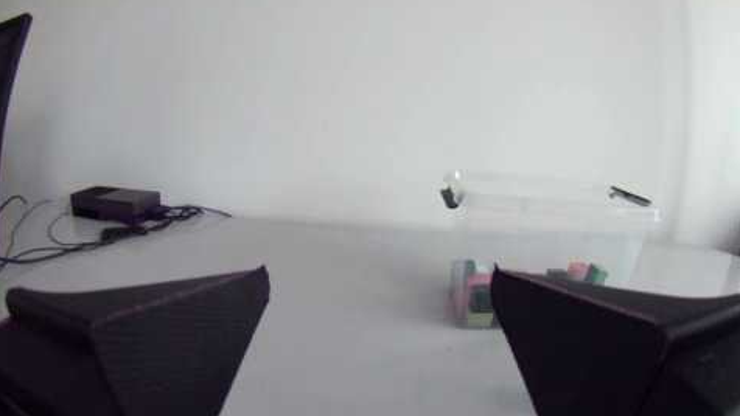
**Question:** What depth does the camera see the surface at (355,308) at?
Options: 18.3 in | 11.3 in | 7.0 in | 29.4 in
**Answer:** 18.3 in

**Question:** depth of the surface at (101,246)
Options: 21.3 in | 12.5 in
**Answer:** 21.3 in

**Question:** Is the camera closer to the surface at (380,202) than to the surface at (566,225)?
Options: No | Yes
**Answer:** No

**Question:** distance from the surface at (101,246) to the surface at (380,202)?
Options: 24.3 in | 46.5 in
**Answer:** 24.3 in

**Question:** Length of the straight line joining the surface at (529,25) and the surface at (355,395)?
Options: 17.6 in | 32.6 in
**Answer:** 32.6 in

